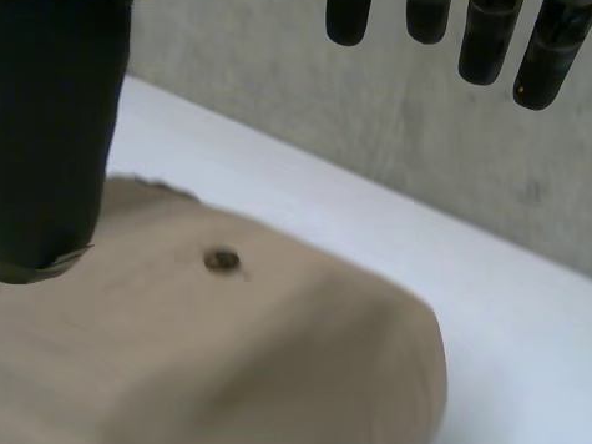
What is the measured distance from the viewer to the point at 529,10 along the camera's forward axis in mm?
539

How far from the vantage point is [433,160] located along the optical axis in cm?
64.6

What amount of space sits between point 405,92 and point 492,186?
0.169m

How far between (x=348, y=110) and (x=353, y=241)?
0.929 ft

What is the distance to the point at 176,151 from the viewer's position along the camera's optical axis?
2.023 feet

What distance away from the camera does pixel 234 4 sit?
780 mm

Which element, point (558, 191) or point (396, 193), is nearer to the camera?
point (558, 191)

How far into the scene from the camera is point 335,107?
71.5cm

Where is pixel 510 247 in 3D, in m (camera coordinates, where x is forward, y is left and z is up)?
(0.590, -0.265, -0.032)

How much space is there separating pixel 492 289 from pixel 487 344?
0.107 m

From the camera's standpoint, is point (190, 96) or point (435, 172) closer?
point (435, 172)

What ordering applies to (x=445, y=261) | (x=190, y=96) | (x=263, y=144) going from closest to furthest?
(x=445, y=261)
(x=263, y=144)
(x=190, y=96)

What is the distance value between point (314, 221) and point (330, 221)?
0.067ft

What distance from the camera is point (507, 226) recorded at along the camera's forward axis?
608mm

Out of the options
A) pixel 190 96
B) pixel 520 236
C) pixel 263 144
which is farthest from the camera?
pixel 190 96

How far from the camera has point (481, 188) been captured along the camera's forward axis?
2.026ft

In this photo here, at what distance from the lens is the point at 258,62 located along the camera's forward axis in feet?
2.550

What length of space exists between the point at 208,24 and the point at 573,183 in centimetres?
61.0

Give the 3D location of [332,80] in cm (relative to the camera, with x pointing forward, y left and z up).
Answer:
(70.9, -5.3, 20.5)

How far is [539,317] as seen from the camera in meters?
0.435

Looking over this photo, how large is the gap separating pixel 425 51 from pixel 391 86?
0.064 meters

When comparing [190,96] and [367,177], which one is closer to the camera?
[367,177]

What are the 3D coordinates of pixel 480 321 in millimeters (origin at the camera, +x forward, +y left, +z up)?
(401, -154, -83)
